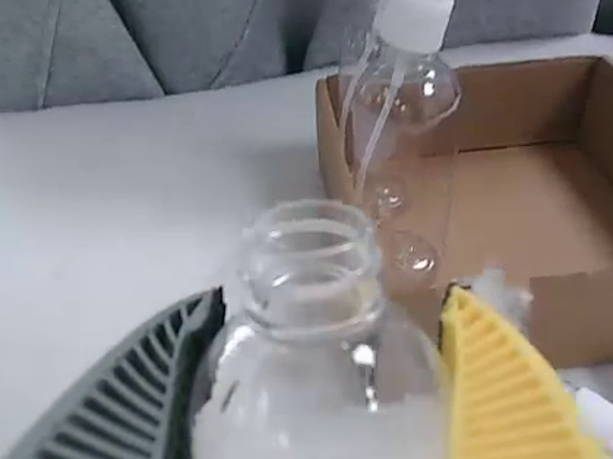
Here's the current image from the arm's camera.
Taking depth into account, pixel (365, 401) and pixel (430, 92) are 16.8 cm apart.
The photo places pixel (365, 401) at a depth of 9.6 cm.
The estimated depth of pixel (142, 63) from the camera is 41.7 cm.
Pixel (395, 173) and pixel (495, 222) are 7.7 cm apart.
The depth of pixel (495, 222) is 32.0 cm.
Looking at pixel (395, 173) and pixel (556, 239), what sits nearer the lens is pixel (395, 173).
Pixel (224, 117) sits 42.7 cm from the camera.
